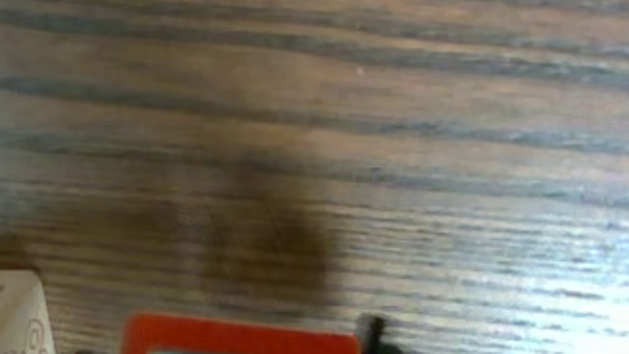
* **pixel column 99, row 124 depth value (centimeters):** 10.1
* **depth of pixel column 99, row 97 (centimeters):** 10.0
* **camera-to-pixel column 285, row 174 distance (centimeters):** 10.5
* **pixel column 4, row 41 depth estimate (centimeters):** 9.7
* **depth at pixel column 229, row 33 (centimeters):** 9.8
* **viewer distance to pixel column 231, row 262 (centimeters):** 10.9
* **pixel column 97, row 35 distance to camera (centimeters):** 9.7
